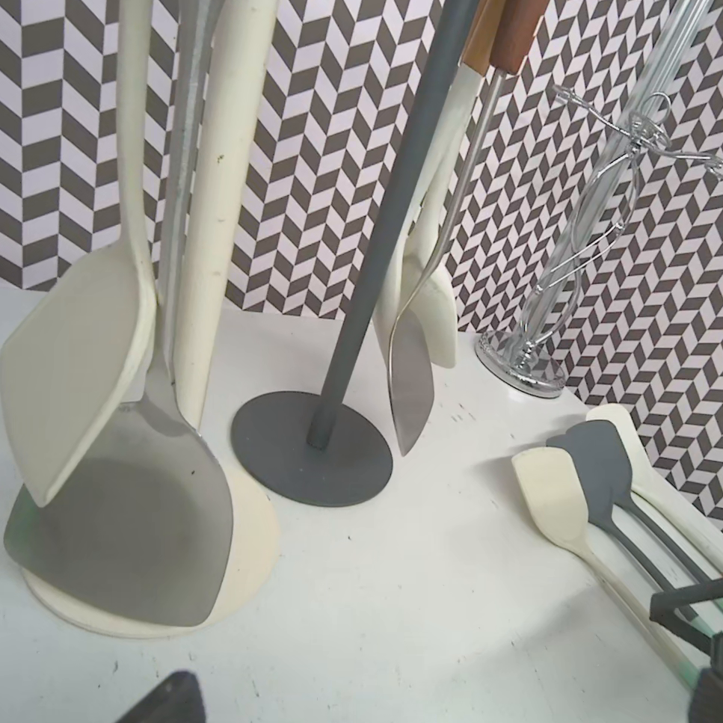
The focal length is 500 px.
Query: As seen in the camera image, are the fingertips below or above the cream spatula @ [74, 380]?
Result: Below
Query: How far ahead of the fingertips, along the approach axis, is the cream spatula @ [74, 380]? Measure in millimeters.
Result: 121 mm
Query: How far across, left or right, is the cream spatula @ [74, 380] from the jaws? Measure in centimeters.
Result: Left by 14.1 cm
